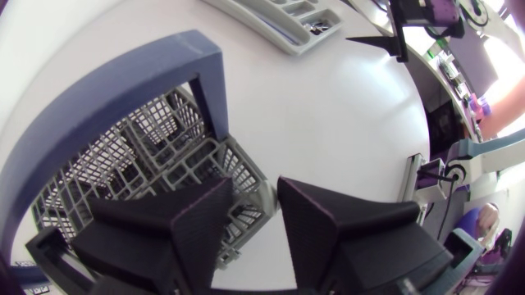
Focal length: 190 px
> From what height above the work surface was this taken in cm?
24.9 cm
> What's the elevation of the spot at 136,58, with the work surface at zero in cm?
21.3 cm
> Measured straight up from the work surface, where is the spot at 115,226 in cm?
19.8 cm
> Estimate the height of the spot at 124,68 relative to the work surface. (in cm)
21.4 cm
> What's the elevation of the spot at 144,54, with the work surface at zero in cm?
21.3 cm
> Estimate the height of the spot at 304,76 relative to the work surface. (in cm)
0.0 cm
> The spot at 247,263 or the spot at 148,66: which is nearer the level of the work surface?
the spot at 247,263
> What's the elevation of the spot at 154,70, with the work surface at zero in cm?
21.1 cm
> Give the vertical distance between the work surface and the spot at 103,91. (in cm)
21.4 cm
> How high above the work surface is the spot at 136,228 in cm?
20.1 cm
